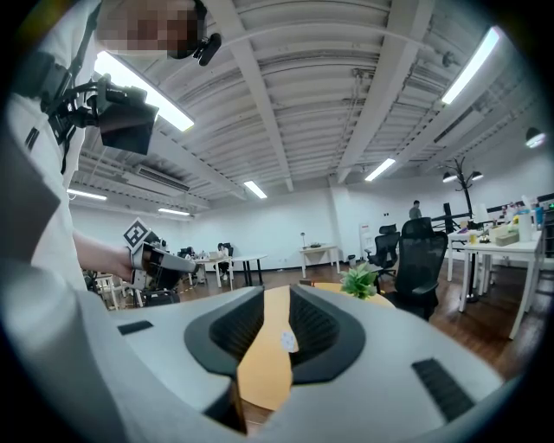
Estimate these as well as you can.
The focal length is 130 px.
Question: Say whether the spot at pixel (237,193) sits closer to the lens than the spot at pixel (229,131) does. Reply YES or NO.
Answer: NO.

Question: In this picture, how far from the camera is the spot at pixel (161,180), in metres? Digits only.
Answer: 2.34

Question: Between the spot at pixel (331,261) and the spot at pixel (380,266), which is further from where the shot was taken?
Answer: spot at pixel (331,261)

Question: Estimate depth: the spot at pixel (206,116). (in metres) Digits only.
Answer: 1.51

